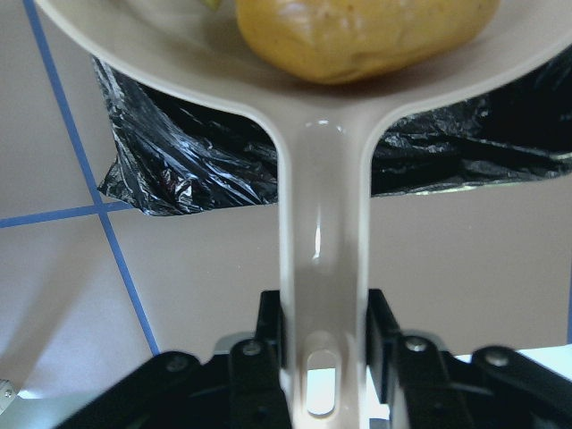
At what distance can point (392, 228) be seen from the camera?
1.388ft

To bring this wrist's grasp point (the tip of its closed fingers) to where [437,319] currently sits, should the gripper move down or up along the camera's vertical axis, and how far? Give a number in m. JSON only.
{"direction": "down", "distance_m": 0.078}

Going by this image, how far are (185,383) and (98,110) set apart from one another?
1.188 feet

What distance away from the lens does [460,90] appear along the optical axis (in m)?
0.14

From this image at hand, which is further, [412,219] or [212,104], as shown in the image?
[412,219]

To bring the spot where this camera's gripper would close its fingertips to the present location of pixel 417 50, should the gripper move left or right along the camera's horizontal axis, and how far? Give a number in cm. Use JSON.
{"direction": "right", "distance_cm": 3.3}

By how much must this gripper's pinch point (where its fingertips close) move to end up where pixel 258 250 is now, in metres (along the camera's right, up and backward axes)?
(-0.048, -0.001, -0.282)

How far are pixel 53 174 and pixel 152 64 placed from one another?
1.088 feet

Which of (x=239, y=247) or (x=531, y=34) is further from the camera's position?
(x=239, y=247)

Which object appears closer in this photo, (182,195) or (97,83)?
(182,195)

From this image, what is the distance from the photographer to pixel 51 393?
53.7cm

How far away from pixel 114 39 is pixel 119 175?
0.17 m

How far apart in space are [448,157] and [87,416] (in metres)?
0.28

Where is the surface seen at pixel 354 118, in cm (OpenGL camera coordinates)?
(2.2, 3.4, -14.8)

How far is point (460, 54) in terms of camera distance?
0.16 m

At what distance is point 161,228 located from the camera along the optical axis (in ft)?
1.44

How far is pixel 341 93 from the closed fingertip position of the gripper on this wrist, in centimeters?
8.5

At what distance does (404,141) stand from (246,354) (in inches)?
9.98

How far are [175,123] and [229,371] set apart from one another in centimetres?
21.8

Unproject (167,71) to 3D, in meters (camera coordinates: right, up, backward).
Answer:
(-0.046, 0.052, -0.154)

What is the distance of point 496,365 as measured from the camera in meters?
0.10

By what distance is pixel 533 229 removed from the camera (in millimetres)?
415

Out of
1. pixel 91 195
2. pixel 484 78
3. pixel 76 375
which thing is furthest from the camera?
pixel 76 375

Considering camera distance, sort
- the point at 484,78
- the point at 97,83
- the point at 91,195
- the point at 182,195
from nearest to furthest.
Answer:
the point at 484,78
the point at 182,195
the point at 97,83
the point at 91,195

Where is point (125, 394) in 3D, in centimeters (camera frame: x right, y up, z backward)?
(-3.7, -4.0, -9.2)

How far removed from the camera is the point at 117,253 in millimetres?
453

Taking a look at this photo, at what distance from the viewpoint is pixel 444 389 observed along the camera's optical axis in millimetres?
85
